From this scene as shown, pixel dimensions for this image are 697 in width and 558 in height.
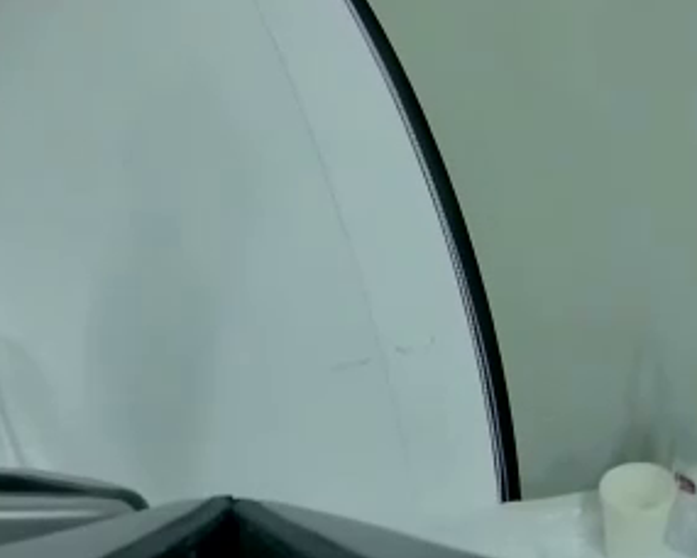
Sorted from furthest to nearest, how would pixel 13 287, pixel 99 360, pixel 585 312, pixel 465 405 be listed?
pixel 13 287 → pixel 99 360 → pixel 585 312 → pixel 465 405

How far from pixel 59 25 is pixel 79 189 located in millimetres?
356

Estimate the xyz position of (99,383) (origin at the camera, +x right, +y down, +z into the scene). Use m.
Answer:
(-0.428, 0.177, 0.528)

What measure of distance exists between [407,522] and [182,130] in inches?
21.97

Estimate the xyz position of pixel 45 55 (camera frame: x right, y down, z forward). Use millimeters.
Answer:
(-556, -468, 520)

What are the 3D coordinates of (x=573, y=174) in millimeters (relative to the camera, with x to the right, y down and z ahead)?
(292, -135, 463)

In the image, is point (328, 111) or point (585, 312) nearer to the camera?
point (328, 111)

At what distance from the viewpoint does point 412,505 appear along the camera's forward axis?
0.389m

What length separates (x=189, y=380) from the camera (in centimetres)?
47.0

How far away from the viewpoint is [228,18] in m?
0.416

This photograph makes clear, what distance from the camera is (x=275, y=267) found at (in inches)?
16.64

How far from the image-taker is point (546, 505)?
1.107 ft

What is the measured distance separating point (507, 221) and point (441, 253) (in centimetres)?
17.0

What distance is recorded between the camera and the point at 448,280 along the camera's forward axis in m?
0.371

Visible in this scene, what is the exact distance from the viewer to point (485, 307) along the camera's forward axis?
1.614 feet

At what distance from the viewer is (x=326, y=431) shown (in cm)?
41.7

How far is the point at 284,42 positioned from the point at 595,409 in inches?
23.60

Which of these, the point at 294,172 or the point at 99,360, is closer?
the point at 294,172

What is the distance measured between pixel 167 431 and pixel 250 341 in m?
0.226

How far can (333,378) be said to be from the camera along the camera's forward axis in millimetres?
411

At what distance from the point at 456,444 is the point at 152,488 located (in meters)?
0.498

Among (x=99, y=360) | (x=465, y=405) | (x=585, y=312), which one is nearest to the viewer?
(x=465, y=405)

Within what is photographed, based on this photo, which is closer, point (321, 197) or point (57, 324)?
point (321, 197)
